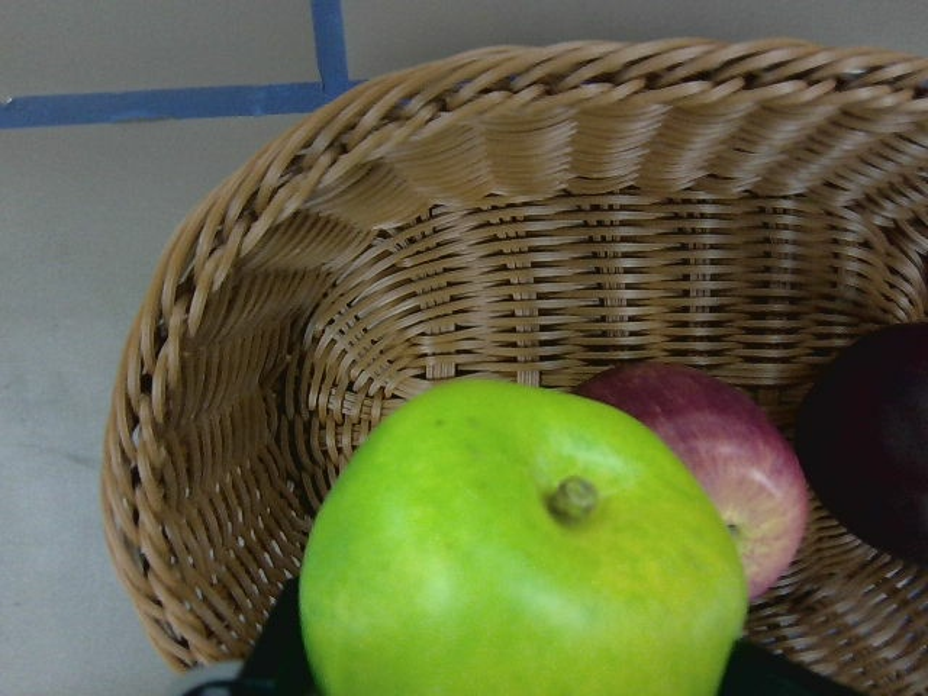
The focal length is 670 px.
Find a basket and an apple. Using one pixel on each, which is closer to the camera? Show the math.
Basket: at (543, 216), depth ≈ 24.3 cm
Apple: at (514, 540), depth ≈ 10.2 cm
Comparison: 10.2 < 24.3
Closer to the camera: apple
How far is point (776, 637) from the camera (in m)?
0.27
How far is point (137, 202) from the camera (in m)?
0.23
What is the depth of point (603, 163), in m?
0.22
